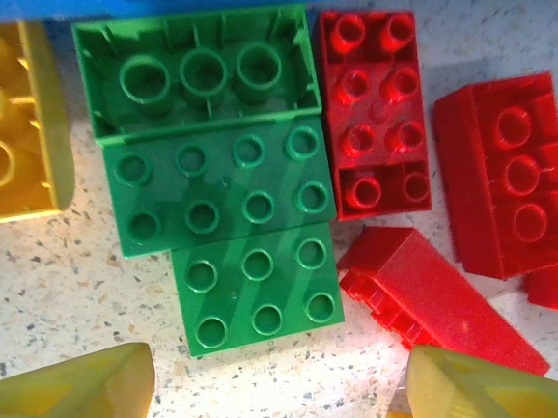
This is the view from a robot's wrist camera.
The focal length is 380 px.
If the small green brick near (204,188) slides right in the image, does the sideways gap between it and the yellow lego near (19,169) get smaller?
no
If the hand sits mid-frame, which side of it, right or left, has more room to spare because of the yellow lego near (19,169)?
right
